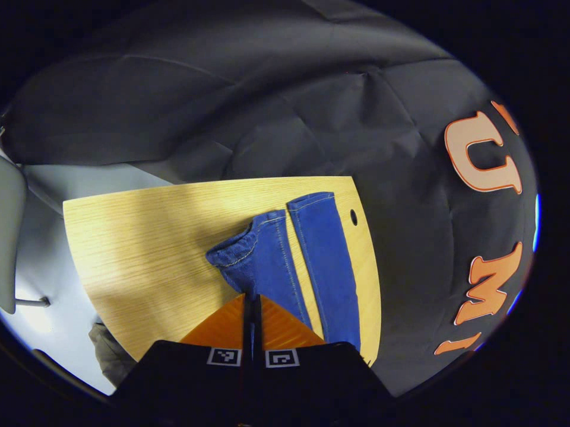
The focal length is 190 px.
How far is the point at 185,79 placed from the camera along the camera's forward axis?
0.365 metres

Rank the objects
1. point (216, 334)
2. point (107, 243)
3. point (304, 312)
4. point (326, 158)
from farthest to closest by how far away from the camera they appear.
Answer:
point (326, 158), point (304, 312), point (107, 243), point (216, 334)

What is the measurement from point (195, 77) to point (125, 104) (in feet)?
0.786

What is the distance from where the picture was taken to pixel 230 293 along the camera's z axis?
0.645 ft

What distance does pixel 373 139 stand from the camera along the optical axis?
1.971 feet

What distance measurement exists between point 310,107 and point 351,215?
485 mm

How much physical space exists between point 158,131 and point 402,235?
1073 mm

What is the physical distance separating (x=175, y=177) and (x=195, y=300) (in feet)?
3.224

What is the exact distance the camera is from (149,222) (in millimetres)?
150

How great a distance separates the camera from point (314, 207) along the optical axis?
0.388 metres

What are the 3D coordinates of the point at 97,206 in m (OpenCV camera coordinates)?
(-0.167, -0.009, 0.109)

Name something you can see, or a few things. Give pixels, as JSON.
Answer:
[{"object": "cuff", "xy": [238, 252]}]

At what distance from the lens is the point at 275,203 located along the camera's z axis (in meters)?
0.299

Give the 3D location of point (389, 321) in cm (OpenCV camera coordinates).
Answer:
(59.2, 63.5, 74.6)

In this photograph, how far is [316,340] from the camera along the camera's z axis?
0.255 feet

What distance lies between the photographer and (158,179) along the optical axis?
0.872 metres

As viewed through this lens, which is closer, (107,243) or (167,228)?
(107,243)

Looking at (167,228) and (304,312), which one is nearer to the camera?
(167,228)
